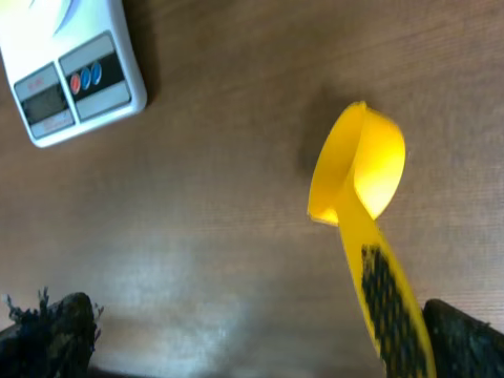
State the distance between the gripper fingertips and the scale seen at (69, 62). around 28.6 centimeters
